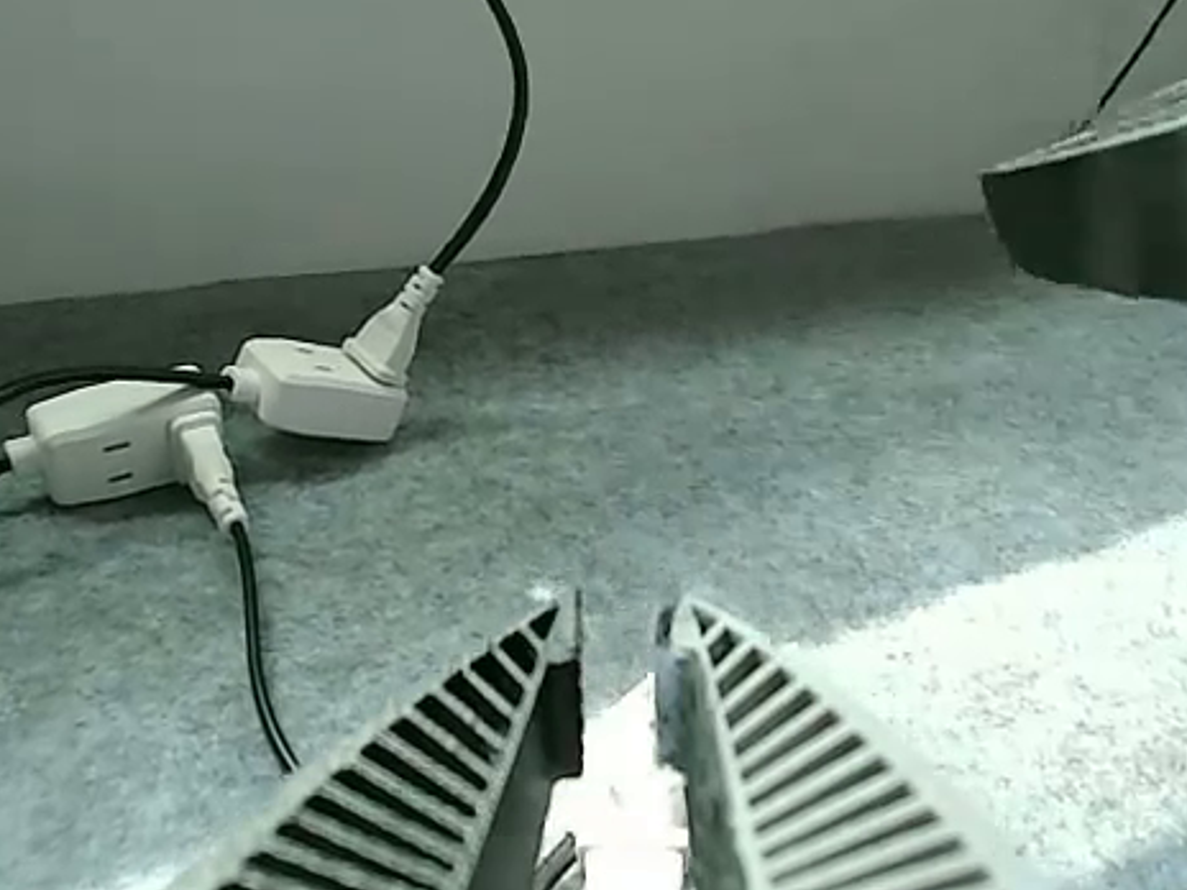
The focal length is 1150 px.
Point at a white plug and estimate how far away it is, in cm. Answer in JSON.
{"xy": [93, 446], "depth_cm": 32.2}
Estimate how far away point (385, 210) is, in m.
0.48
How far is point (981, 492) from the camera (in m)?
0.41
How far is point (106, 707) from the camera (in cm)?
27.1
